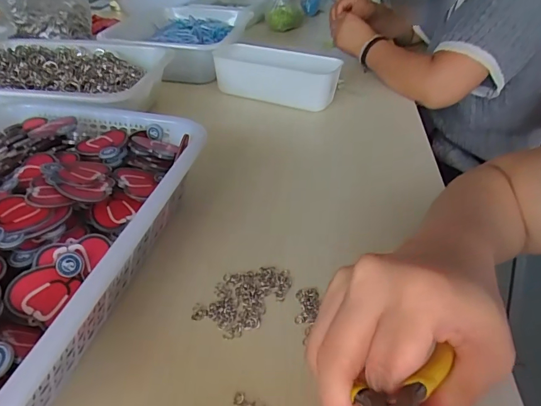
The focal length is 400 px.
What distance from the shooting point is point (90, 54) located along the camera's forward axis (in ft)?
2.171

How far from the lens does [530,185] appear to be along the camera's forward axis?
327mm

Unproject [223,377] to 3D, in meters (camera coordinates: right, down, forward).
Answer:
(-0.033, 0.122, 0.281)

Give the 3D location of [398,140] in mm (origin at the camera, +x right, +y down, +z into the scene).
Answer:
(240, -117, 771)

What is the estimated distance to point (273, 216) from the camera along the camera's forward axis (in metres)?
0.810

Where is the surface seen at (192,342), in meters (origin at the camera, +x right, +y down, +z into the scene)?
(-0.059, 0.105, 0.301)

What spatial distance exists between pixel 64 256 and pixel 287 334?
0.574ft

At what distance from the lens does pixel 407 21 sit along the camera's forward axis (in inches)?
38.88

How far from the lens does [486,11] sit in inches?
25.49

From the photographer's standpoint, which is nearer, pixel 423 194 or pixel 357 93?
pixel 357 93

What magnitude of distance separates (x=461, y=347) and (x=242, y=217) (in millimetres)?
633

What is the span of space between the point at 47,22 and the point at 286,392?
83.0 centimetres

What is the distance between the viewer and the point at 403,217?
869mm

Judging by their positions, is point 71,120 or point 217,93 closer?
point 71,120

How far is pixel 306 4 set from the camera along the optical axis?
3.964 feet

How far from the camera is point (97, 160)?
37.4cm

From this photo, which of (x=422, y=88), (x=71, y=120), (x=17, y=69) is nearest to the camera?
(x=71, y=120)

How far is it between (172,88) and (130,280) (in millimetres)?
468

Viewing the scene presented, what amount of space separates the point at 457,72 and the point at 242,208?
0.433 m

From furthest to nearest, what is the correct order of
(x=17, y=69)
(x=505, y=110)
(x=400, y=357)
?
(x=505, y=110) → (x=17, y=69) → (x=400, y=357)

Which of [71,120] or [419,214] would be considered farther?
[419,214]

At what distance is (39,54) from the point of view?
2.012 ft

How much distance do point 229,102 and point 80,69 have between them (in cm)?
23.7
